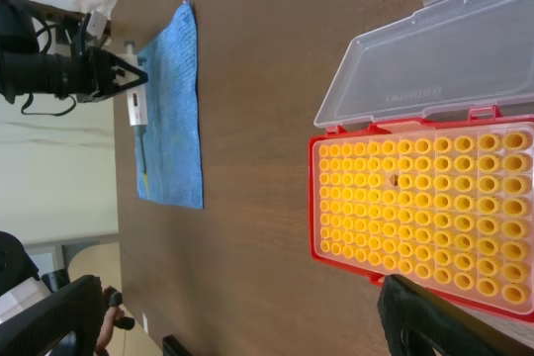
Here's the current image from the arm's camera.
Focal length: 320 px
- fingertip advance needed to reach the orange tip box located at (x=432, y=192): 2.6 inches
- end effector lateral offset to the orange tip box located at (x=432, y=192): right 3.7 inches
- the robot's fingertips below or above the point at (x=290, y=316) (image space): above
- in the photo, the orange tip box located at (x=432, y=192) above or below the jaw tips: above
